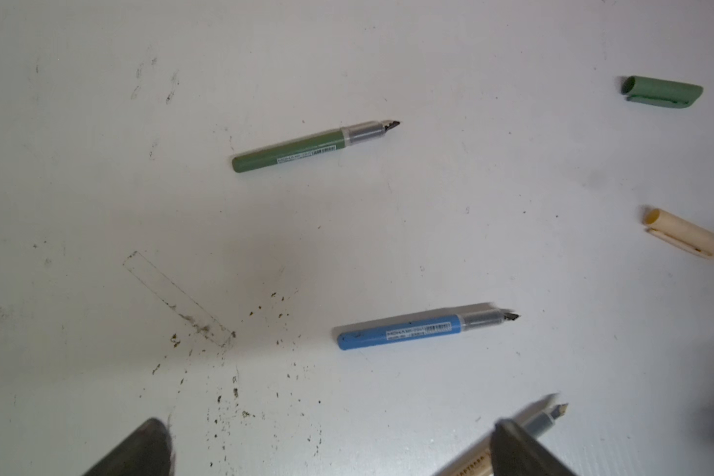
To open up the sideways distance to the tan pen cap seen at (676, 231), should the arm shift right or left as seen by the wrist camera? -> left
Taking leftward in the camera view as positive, is the sideways position of the green pen cap seen at (647, 90) minus that of the gripper negative or positive? -> negative
To place a caption next to the green pen cap seen at (647, 90) inside the gap between the green pen cap seen at (647, 90) and the gripper, should it sit to the right or left of the green pen cap seen at (647, 90)? -> left
If grasping right here misses the tan pen cap seen at (676, 231), was the gripper too far to the right or left in the camera view? -> left
